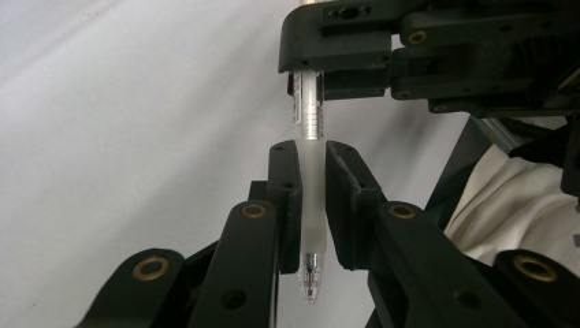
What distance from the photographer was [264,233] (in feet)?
0.219

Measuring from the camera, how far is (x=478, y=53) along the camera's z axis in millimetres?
116

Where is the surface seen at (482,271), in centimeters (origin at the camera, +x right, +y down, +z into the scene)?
(4.2, 2.3, 6.4)

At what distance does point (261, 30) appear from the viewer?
18.4 cm

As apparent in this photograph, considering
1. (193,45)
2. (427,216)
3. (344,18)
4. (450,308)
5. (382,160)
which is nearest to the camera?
(450,308)

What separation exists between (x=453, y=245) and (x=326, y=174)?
48mm

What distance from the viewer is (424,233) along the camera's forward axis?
66 millimetres

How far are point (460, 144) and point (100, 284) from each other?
0.830ft

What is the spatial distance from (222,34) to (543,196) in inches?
11.17

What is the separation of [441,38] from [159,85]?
13.3 centimetres

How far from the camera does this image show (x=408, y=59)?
0.405ft

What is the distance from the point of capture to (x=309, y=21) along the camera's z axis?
0.337ft

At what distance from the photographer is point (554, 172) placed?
0.269m

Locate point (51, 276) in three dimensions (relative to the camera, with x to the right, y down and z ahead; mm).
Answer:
(-101, 48, 124)

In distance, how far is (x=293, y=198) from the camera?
0.265 ft

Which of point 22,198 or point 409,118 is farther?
point 409,118

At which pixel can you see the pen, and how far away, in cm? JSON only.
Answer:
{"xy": [312, 198], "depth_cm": 10.1}

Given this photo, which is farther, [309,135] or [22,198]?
[22,198]
